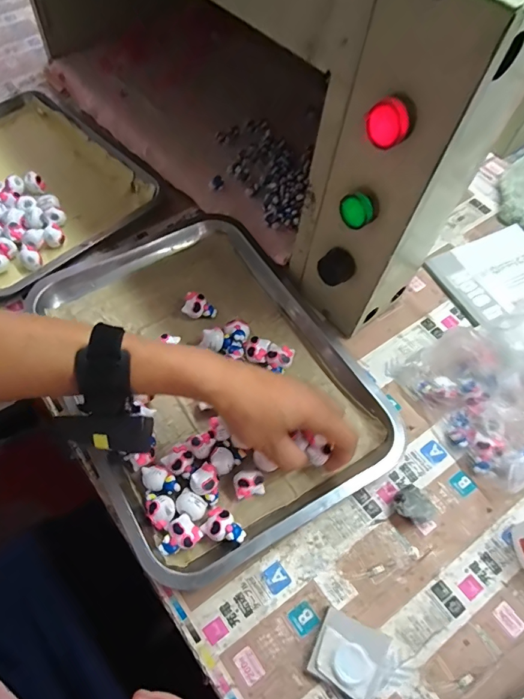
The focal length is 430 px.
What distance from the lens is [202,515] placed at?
1.118ft

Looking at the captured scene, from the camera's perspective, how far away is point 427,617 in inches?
13.30

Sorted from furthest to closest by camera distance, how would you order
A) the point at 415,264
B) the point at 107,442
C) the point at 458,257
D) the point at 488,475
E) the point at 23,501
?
1. the point at 23,501
2. the point at 458,257
3. the point at 415,264
4. the point at 488,475
5. the point at 107,442

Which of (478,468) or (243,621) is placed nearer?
(243,621)

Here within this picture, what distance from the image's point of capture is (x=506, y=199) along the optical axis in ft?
1.900

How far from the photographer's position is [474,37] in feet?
0.829

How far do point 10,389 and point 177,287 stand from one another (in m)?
0.234

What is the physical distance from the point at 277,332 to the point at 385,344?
11.6cm

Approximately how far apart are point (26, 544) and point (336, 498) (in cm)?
37.2

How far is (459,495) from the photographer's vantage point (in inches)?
15.53

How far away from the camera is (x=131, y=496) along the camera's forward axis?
346mm

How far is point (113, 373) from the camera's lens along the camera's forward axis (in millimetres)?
287

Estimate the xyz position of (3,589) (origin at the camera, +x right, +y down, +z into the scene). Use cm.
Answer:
(-30.0, 27.8, 43.7)

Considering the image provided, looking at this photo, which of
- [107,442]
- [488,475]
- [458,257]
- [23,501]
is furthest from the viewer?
[23,501]

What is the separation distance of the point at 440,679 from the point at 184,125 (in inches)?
28.29

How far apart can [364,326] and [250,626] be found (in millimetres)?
315

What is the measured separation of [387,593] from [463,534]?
87 millimetres

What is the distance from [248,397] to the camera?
308 millimetres

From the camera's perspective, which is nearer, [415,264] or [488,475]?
[488,475]

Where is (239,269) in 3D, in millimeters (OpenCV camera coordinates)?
(-28, -88, 497)

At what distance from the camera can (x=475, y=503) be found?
0.391m

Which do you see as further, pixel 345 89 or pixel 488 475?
pixel 488 475

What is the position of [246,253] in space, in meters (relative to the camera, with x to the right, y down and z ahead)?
(-0.021, -0.107, 0.507)
